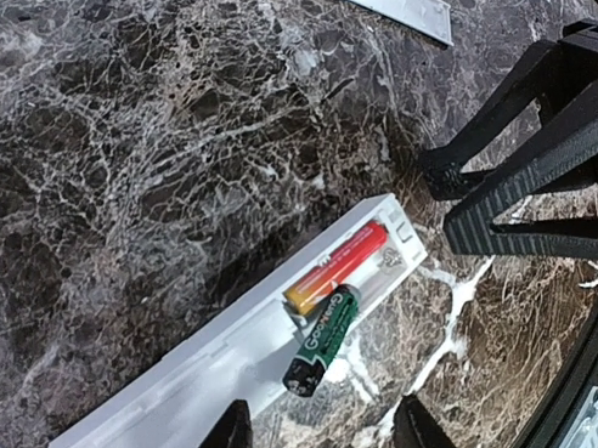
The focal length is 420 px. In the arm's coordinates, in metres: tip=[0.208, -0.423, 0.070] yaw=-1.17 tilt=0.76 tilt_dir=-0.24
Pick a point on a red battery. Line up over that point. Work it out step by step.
Red battery: at (316, 285)
Going straight down, the gripper lands at: (288, 394)
Error right in the image ≈ 0.015 m
Error up in the image ≈ 0.031 m
Image right, in the arm's axes = (cos(yaw), sin(yaw)) = (cos(-1.17), sin(-1.17)) = (0.390, -0.921)
Image up, in the arm's axes = (-sin(yaw), cos(yaw)) = (0.921, 0.390)
Move = error right × image right + error up × image up = 0.015 × (0.390, -0.921) + 0.031 × (0.921, 0.390) = (0.034, -0.002) m
New position = tip + move = (0.208, -0.423) + (0.034, -0.002) = (0.242, -0.425) m
Distance to move = √(0.034² + (-0.002)²) = 0.034 m
Already lined up (within 0.02 m)? 0.034 ≥ 0.02, so no
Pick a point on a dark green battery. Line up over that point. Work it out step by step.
Dark green battery: at (314, 358)
Going straight down, the gripper lands at: (288, 394)
Error right in the image ≈ 0.009 m
Error up in the image ≈ 0.010 m
Image right, in the arm's axes = (cos(yaw), sin(yaw)) = (cos(-1.17), sin(-1.17)) = (0.390, -0.921)
Image up, in the arm's axes = (-sin(yaw), cos(yaw)) = (0.921, 0.390)
Move = error right × image right + error up × image up = 0.009 × (0.390, -0.921) + 0.010 × (0.921, 0.390) = (0.013, -0.004) m
New position = tip + move = (0.208, -0.423) + (0.013, -0.004) = (0.221, -0.427) m
Distance to move = √(0.013² + (-0.004)²) = 0.014 m
Already lined up (within 0.02 m)? 0.014 < 0.02, so yes
